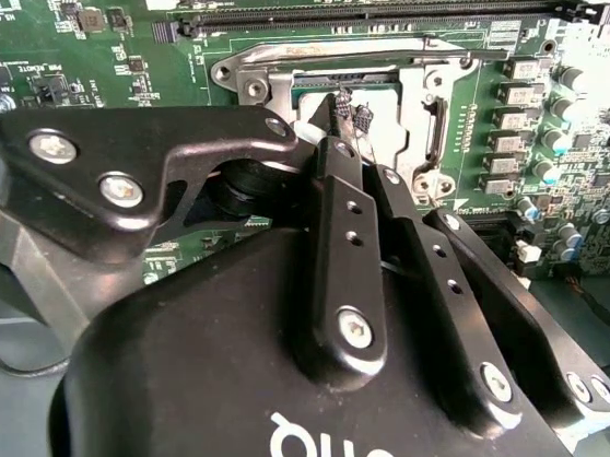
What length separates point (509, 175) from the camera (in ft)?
0.635

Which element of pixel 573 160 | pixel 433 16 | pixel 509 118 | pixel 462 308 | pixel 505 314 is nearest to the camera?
pixel 462 308

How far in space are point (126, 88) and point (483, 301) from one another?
14.6 cm

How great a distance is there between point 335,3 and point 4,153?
0.394 feet

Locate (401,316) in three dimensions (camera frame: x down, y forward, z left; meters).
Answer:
(0.018, 0.089, -0.020)

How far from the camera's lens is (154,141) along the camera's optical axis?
0.294 ft

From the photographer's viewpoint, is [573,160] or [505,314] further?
[573,160]

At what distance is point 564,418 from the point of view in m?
0.088

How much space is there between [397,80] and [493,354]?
0.381 ft

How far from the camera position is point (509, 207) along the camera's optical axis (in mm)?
205

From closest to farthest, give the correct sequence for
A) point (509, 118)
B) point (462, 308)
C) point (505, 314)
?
point (462, 308)
point (505, 314)
point (509, 118)

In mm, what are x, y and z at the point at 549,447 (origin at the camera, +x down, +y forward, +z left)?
(40, 78, -44)

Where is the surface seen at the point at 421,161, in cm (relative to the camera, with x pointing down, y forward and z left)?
(-2.8, 18.0, -4.8)

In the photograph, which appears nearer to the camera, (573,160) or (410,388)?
(410,388)

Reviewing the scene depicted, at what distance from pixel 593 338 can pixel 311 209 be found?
17.6 centimetres

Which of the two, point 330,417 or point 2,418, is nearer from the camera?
point 330,417

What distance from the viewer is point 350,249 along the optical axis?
0.281 feet

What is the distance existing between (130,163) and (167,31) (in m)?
0.076

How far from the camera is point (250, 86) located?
0.161 metres

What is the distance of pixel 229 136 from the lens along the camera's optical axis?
10.6 cm

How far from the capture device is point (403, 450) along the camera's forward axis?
0.210 ft

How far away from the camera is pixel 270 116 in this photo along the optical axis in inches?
4.97

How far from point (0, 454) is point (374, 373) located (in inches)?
7.14
